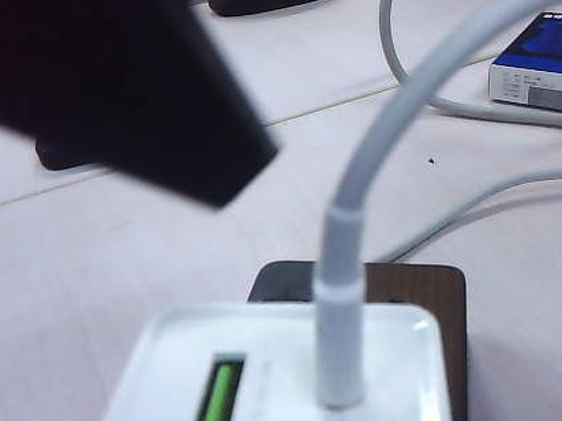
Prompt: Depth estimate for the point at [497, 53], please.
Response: About 41.1 cm from the camera.

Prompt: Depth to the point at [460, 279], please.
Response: Maybe 19.8 cm.

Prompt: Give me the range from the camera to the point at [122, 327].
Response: I'd estimate 25.5 cm.

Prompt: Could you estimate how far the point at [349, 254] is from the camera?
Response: The depth is 7.9 cm.

